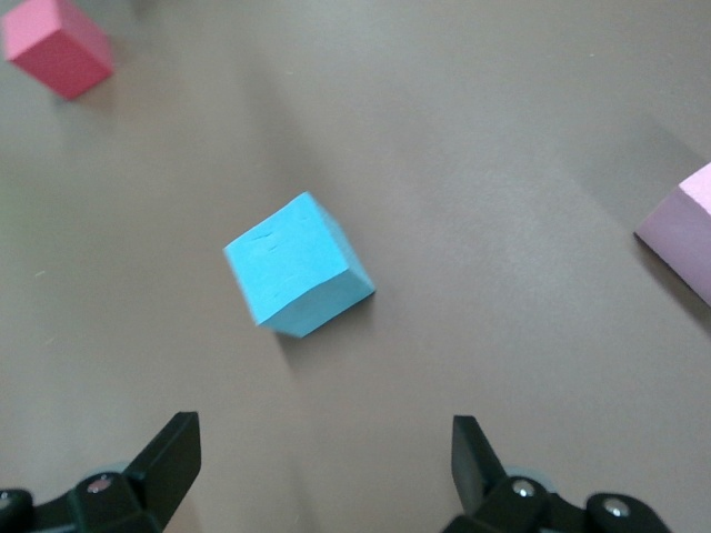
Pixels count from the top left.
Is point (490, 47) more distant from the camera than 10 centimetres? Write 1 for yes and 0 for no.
1
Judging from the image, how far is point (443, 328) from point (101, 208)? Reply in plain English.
I'd say 32.8 centimetres.
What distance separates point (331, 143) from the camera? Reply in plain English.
It's roughly 33.7 centimetres from the lens.
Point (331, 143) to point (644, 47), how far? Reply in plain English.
22.5 centimetres or so.
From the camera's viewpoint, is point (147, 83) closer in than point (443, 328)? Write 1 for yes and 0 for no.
0
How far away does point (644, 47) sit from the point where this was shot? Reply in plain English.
About 28.5 centimetres from the camera.
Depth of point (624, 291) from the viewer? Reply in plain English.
Close to 25.1 centimetres.
